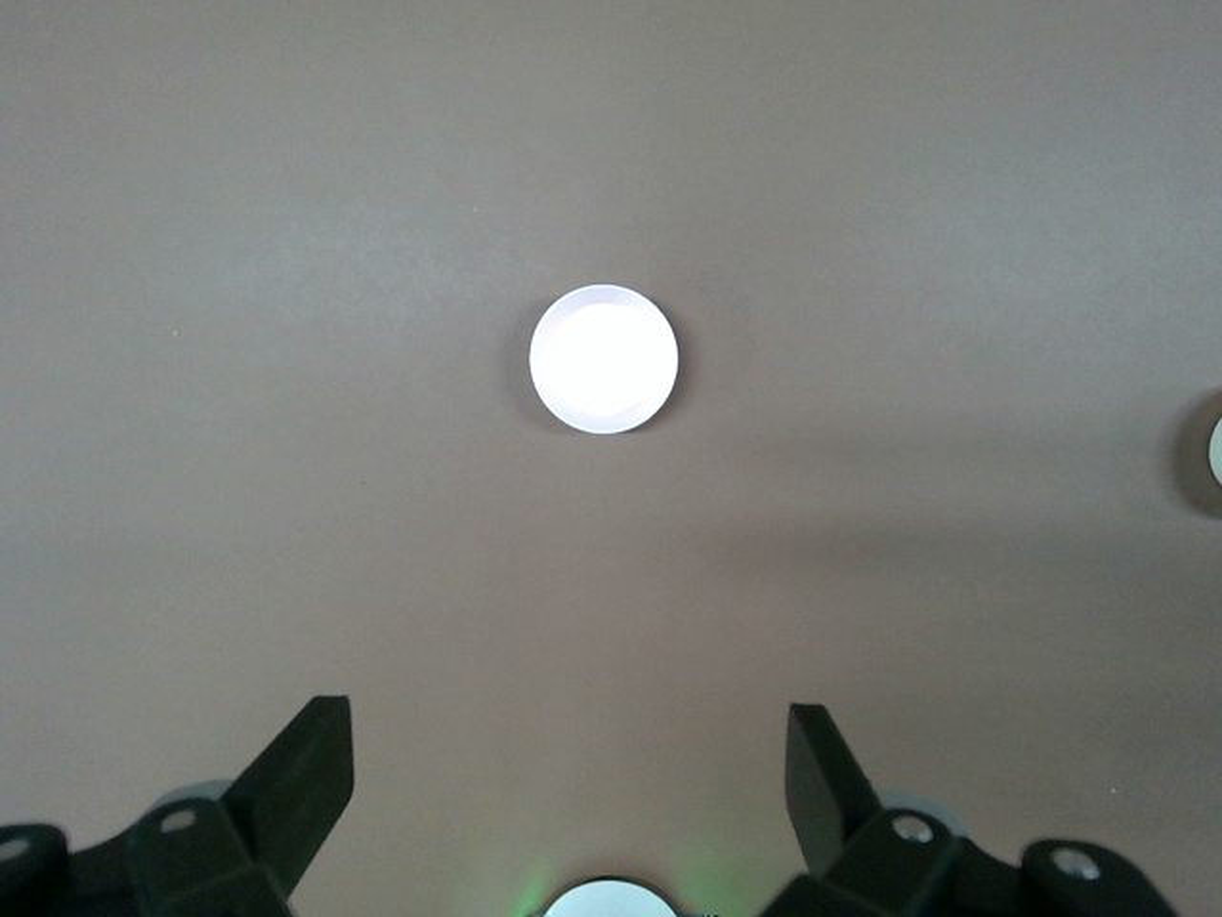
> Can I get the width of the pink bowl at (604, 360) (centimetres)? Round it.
13 cm
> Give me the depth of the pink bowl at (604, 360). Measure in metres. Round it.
0.64 m
